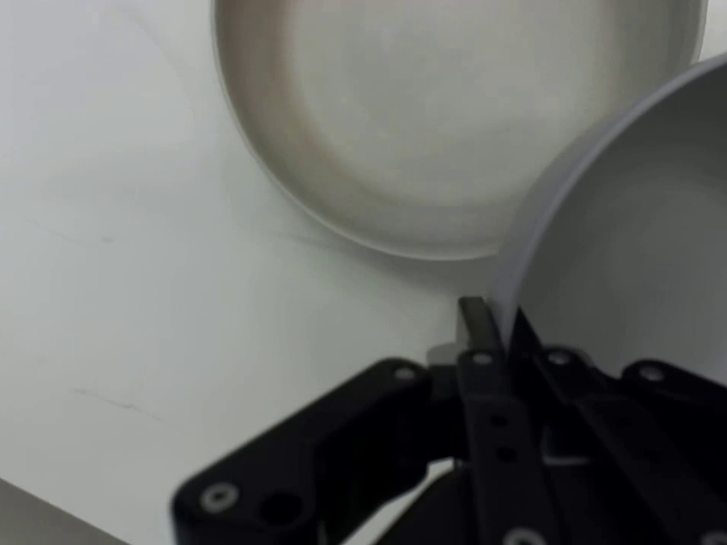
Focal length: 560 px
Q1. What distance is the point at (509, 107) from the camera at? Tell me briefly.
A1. Approximately 29.6 cm.

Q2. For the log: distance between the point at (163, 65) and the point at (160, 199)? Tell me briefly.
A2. 7.7 cm

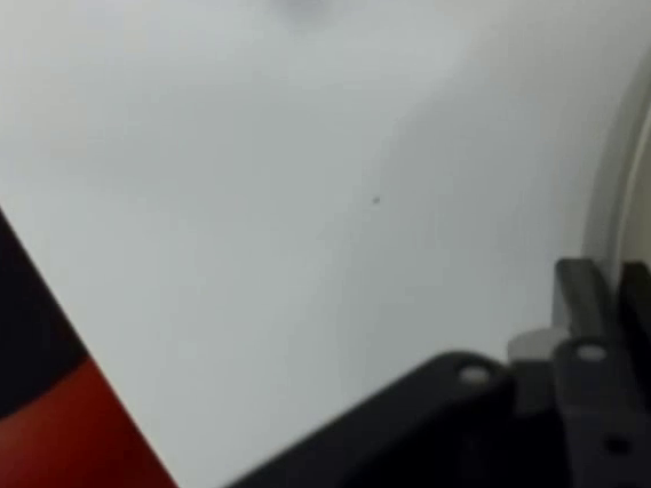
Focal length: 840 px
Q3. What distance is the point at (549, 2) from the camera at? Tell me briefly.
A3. Approximately 27.8 cm.

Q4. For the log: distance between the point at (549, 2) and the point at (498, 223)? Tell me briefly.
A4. 8.1 cm

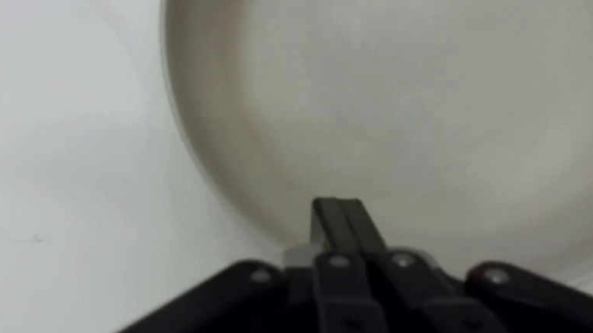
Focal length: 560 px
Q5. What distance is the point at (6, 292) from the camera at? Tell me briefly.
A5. Approximately 31.4 cm.

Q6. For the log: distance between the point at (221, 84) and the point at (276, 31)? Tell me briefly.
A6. 3.5 cm

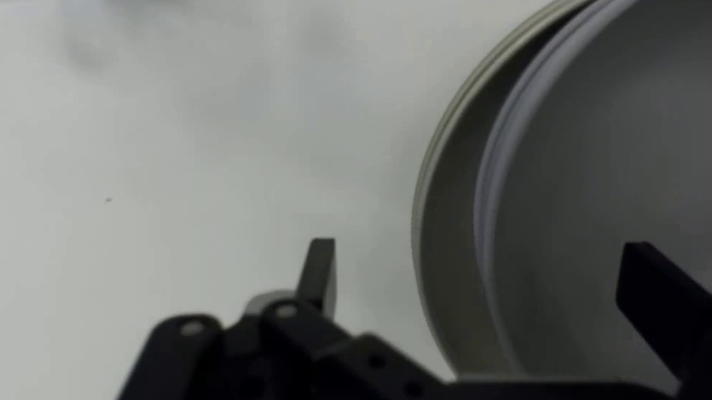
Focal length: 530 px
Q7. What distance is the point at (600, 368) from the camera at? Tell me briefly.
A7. Approximately 24.1 cm.

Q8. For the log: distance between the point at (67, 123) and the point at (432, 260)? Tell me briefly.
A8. 19.8 cm

